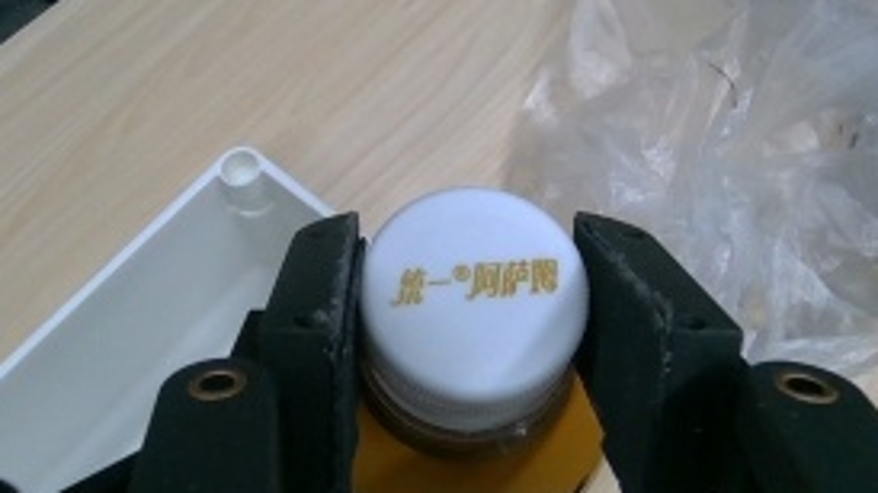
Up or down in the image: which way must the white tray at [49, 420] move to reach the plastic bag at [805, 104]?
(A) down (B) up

B

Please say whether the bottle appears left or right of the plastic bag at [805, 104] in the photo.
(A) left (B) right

A

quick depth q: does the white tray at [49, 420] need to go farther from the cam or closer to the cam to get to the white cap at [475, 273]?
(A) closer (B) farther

A

